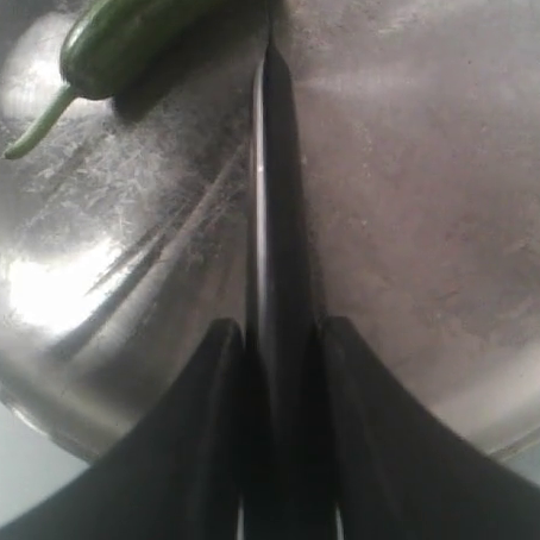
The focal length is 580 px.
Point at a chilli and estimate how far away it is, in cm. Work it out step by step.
Position in the image: (146, 23)
Endpoints: (97, 0), (147, 68)
Span in pixels = sqrt((147 - 97)^2 + (68 - 0)^2) = 84 px
True span: about 2.5 cm
Distance from the camera = focal length * true span / span in pixels = 580 * 2.5 / 84 = 17.3 cm
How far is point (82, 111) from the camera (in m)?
0.198
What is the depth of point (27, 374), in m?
0.171
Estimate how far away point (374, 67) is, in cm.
19.5
